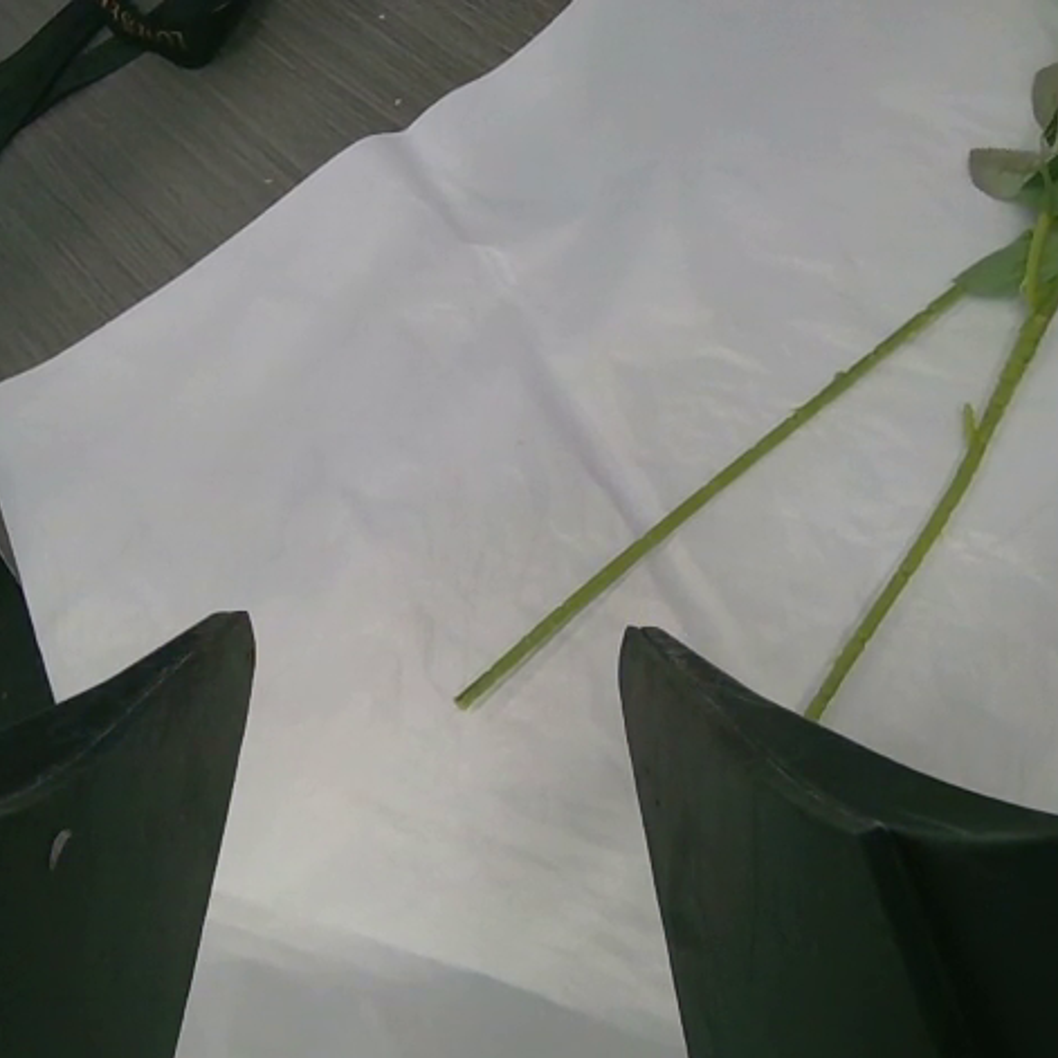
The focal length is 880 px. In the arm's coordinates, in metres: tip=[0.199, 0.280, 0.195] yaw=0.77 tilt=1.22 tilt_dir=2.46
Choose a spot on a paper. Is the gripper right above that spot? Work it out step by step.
Paper: pixel (396, 416)
Where the gripper would land: (592, 744)
Error right in the picture ~ -0.075 m
Error up in the picture ~ 0.134 m
Picture right, in the arm's axes = (cos(yaw), sin(yaw)) = (cos(0.77), sin(0.77)) = (0.718, 0.696)
Picture up, in the arm's axes = (-sin(yaw), cos(yaw)) = (-0.696, 0.718)
Move = error right * picture right + error up * picture up = -0.075 * (0.718, 0.696) + 0.134 * (-0.696, 0.718) = (-0.147, 0.044) m
New position = tip + move = (0.199, 0.280) + (-0.147, 0.044) = (0.052, 0.324) m
Distance to move = sqrt((-0.147)**2 + 0.044**2) = 0.153 m
Lined up (within 0.02 m)? 0.153 >= 0.02, so no
